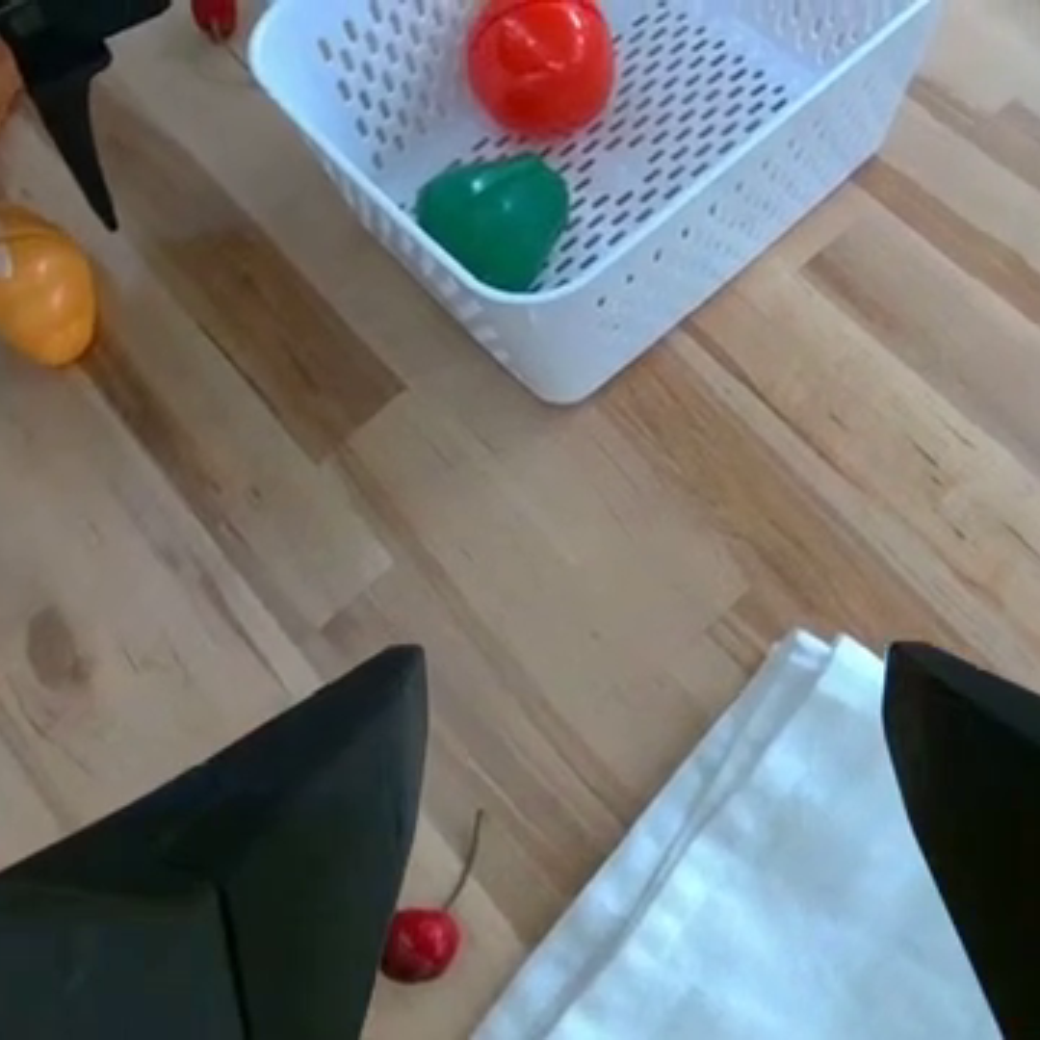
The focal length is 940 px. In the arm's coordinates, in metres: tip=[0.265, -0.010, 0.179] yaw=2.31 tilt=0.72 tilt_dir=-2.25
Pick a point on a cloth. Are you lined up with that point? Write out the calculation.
Cloth: at (761, 865)
Going straight down, the gripper lands at: (697, 796)
Gap right in the picture ~ 0.017 m
Gap up in the picture ~ -0.020 m
Picture right, in the arm's axes = (cos(yaw), sin(yaw)) = (cos(2.31), sin(2.31)) = (-0.674, 0.739)
Picture up, in the arm's axes = (-sin(yaw), cos(yaw)) = (-0.739, -0.674)
Move = gap right * picture right + gap up * picture up = 0.017 * (-0.674, 0.739) + (-0.020) * (-0.739, -0.674) = (0.003, 0.026) m
Goal = tip + move = (0.265, -0.010) + (0.003, 0.026) = (0.268, 0.016) m
Distance to move = sqrt(0.003**2 + 0.026**2) = 0.026 m
Lined up (within 0.02 m)? 0.026 >= 0.02, so no
